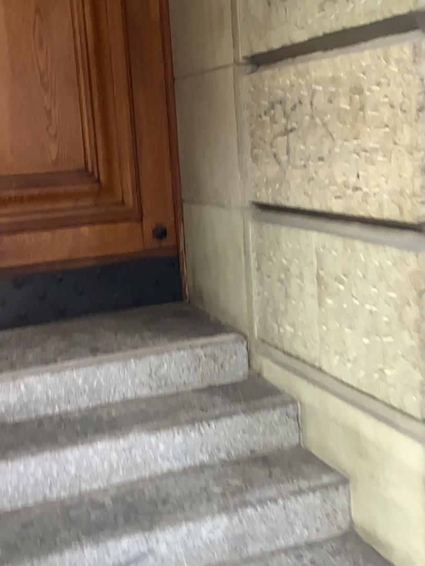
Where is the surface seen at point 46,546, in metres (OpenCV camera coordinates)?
(-0.45, 0.72, 2.30)

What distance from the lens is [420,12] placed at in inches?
80.4

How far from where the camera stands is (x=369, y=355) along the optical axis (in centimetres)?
236

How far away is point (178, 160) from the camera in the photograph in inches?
140

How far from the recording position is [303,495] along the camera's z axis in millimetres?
2498

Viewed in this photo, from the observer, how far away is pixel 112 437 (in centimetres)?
266

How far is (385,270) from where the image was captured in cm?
221

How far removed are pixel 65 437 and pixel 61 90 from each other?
1432 millimetres

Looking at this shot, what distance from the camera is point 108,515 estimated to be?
95.2 inches

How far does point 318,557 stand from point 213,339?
913 mm

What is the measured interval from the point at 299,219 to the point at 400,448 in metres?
0.77

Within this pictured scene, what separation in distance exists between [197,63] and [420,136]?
1.32 meters

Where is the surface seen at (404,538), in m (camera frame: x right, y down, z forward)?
(0.52, 0.69, 2.28)

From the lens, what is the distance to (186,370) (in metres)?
2.95

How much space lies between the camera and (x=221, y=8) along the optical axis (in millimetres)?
2857

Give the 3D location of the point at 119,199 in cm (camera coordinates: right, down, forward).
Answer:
(-39, -35, 348)
